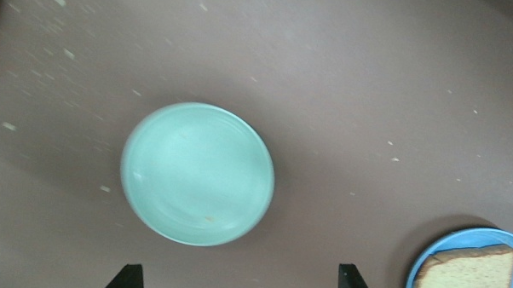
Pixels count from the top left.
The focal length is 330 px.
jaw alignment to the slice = Right: 29.6 cm, down: 16.2 cm.
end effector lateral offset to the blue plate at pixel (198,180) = Left: 8.0 cm.
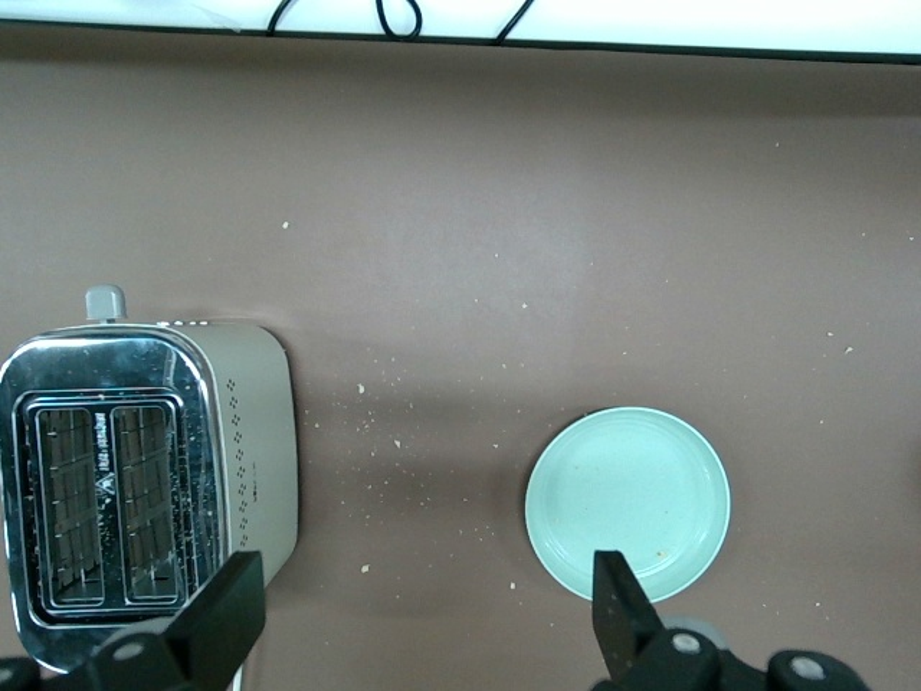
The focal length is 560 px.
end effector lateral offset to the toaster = Left: 22.2 cm.
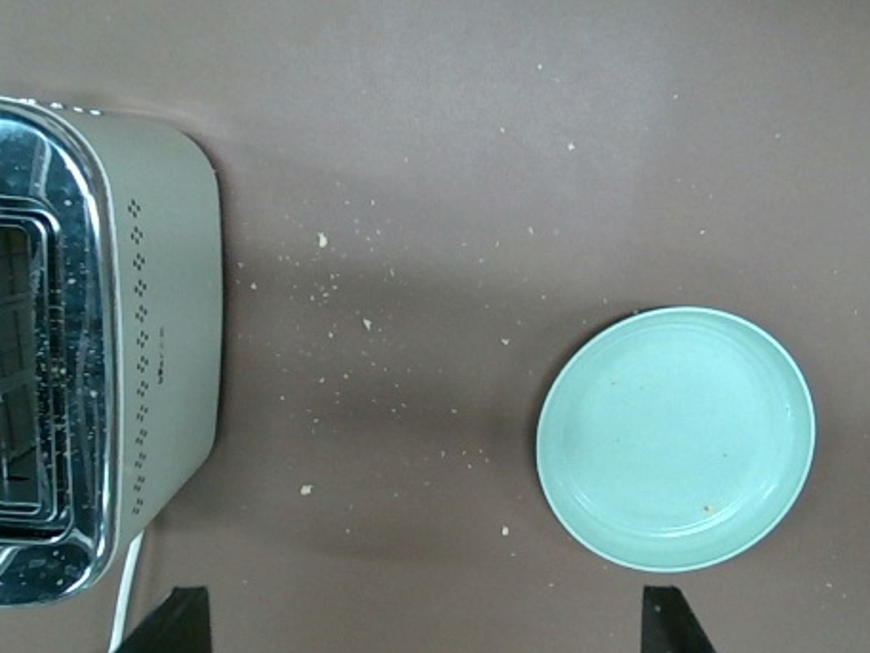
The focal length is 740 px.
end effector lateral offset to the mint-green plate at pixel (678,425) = Right: 15.8 cm.
